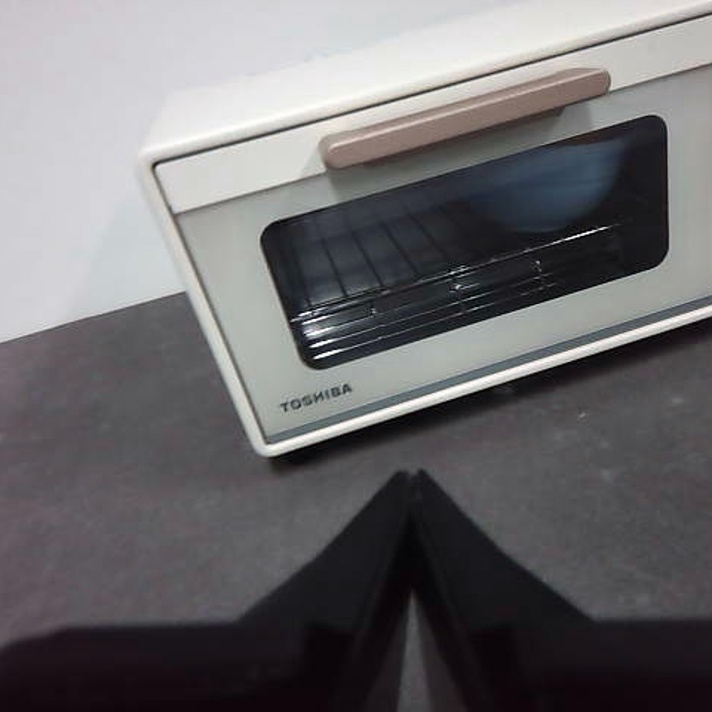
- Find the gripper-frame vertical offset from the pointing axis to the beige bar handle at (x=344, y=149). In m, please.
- up 0.052 m
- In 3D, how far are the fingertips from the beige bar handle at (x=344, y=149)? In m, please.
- 0.222 m
